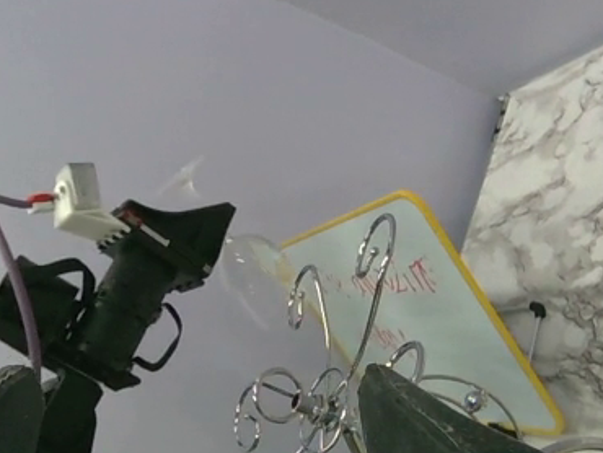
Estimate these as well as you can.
Input: the depth at the surface at (496, 349)?
(A) 24.4 inches
(B) 48.0 inches
Output: (A)
Input: I want the one farther from the camera, the surface at (592, 315) or the surface at (564, 101).
(A) the surface at (564, 101)
(B) the surface at (592, 315)
Output: (A)
Input: Any idea how far the surface at (550, 448) is from the surface at (502, 25)?
(A) 13.3 inches
(B) 8.6 inches
(C) 32.1 inches
(D) 20.7 inches
Output: (D)
